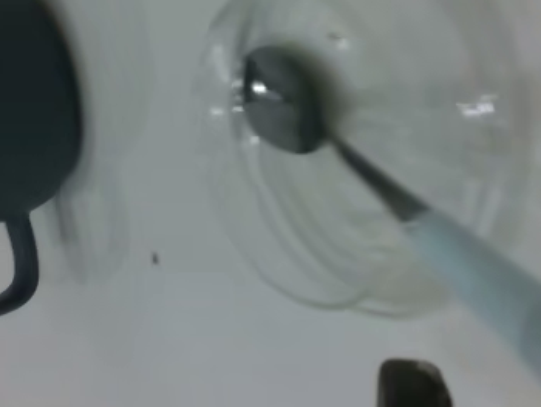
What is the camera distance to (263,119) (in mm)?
234

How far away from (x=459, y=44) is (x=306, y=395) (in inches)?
4.62

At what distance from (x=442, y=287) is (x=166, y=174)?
11.2cm

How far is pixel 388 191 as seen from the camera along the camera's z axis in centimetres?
21.5

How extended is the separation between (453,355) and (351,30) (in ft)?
0.251

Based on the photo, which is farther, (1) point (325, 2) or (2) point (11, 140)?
(2) point (11, 140)

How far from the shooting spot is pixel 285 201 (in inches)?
9.76

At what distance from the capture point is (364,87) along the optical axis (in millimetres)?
212

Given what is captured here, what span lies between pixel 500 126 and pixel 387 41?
0.033 meters

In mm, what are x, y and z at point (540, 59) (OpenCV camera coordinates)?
(50, -27, 175)

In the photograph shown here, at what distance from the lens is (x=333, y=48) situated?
0.218 metres

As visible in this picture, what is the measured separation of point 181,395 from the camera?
1.061ft

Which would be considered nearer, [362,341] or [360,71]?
[360,71]

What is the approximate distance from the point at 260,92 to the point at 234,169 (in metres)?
0.036

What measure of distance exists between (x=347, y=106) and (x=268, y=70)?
24 mm

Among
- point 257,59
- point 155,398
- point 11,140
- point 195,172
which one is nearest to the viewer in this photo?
point 257,59

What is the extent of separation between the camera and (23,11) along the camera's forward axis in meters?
0.314

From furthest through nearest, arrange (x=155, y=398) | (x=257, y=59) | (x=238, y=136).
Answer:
(x=155, y=398) → (x=238, y=136) → (x=257, y=59)

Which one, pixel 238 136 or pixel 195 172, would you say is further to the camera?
pixel 195 172

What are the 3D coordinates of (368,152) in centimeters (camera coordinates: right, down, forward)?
(2.3, -1.2, 21.6)

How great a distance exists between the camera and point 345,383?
248mm

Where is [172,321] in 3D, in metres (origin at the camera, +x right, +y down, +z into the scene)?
(-0.033, 0.039, 0.315)

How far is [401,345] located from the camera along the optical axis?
22.7 cm
